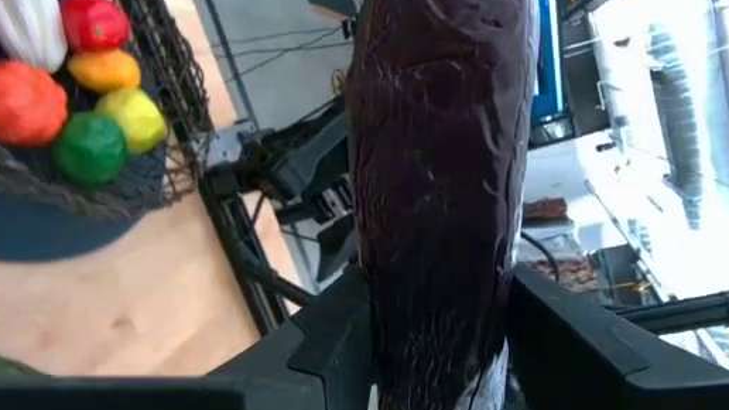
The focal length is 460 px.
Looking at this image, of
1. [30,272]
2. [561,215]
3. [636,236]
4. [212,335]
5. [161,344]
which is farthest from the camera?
[561,215]

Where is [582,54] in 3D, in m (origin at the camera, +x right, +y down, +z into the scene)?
(2.307, -1.589, 4.661)

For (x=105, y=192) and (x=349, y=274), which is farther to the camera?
(x=105, y=192)

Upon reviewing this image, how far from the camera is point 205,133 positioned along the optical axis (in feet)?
2.37

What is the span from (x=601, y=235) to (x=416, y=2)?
559.7 centimetres

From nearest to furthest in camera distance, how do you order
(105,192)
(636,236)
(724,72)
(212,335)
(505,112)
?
(505,112) → (105,192) → (212,335) → (724,72) → (636,236)

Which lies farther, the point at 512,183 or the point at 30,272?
the point at 30,272

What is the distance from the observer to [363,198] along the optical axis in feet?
0.29

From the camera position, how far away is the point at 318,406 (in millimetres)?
61

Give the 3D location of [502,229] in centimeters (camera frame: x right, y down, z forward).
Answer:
(2.5, 0.5, 8.3)

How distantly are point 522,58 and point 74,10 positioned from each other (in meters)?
0.54

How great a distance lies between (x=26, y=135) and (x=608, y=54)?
5.22m

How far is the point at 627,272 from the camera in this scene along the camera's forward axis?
469.9 cm

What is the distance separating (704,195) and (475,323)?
4.93m

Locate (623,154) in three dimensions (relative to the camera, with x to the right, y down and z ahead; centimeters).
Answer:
(269.0, -52.0, 455.4)

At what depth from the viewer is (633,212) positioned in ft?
15.20

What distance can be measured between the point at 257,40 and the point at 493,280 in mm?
2963

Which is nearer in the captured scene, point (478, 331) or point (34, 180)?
point (478, 331)

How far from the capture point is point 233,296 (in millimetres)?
733

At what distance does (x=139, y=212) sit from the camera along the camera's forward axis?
476 mm

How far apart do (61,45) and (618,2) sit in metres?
5.08

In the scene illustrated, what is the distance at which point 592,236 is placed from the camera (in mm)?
5057

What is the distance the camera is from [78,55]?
0.52 meters
